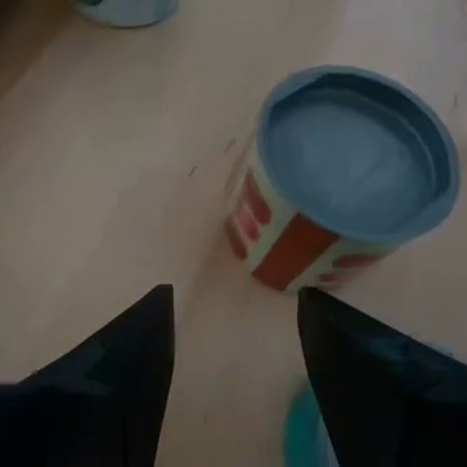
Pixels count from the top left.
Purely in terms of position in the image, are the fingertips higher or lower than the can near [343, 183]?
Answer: lower
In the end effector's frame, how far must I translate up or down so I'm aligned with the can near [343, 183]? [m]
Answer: up: 0.027
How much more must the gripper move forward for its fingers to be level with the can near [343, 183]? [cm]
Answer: 2.9
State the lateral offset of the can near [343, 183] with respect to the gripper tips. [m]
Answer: right: 0.031
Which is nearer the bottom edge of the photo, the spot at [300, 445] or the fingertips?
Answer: the spot at [300, 445]
